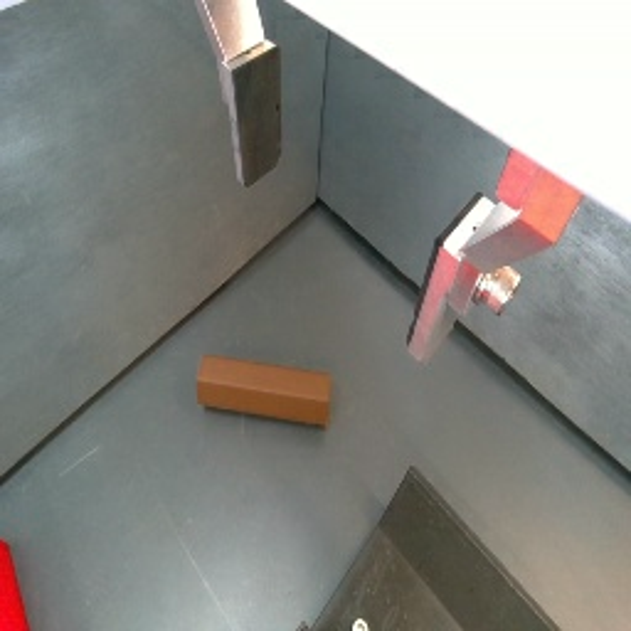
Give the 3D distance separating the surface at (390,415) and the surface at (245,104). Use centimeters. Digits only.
22.2
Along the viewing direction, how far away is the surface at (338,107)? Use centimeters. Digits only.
39.4
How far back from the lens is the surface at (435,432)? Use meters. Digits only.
0.299
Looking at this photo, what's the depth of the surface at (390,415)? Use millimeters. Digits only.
306
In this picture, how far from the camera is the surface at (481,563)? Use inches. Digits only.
8.9
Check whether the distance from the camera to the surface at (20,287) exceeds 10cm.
Yes.
